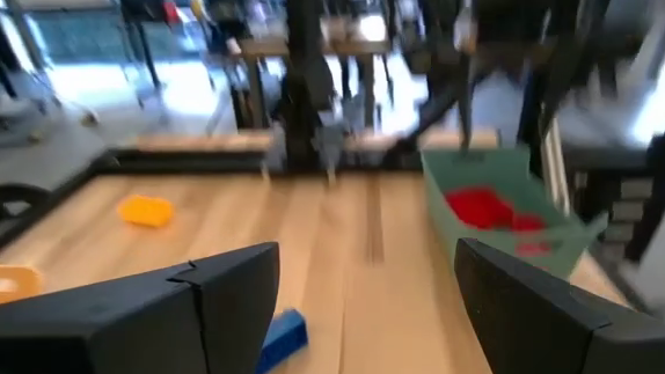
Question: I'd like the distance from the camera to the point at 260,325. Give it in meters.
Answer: Around 0.086m

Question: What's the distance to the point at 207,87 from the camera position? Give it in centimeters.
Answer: Around 402.6cm

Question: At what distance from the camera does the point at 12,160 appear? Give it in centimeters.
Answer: Around 269.4cm

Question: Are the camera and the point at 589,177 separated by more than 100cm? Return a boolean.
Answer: False

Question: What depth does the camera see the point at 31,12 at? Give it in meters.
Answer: Around 3.867m

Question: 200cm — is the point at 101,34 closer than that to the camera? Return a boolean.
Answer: False

